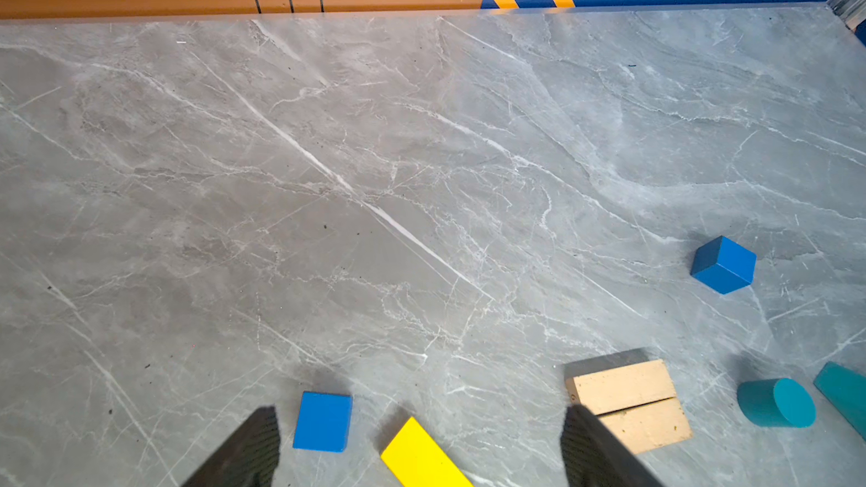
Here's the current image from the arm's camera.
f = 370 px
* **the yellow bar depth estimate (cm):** 23.4
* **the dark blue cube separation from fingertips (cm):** 16.1
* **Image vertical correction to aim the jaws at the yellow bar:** down
